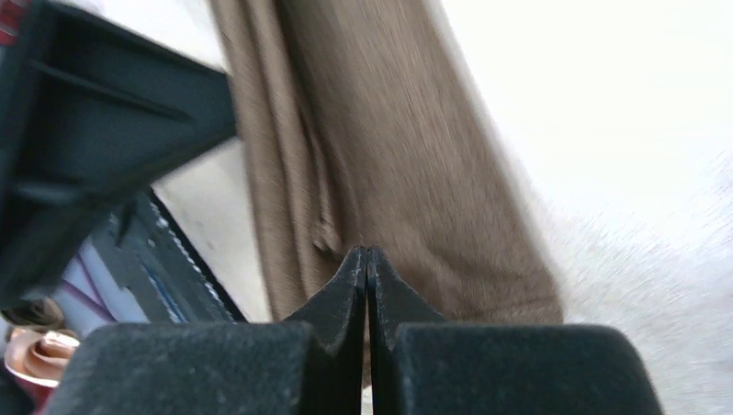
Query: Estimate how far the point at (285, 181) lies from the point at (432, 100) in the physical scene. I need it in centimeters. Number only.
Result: 7.1
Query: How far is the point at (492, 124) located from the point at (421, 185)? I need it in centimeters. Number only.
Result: 3.8
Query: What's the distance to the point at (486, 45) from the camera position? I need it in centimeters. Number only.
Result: 15.0
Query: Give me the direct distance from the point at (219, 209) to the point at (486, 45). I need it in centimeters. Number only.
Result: 20.4
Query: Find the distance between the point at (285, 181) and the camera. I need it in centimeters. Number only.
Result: 17.5
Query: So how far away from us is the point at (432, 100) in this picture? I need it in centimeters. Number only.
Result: 16.0
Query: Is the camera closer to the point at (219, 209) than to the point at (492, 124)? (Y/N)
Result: N.
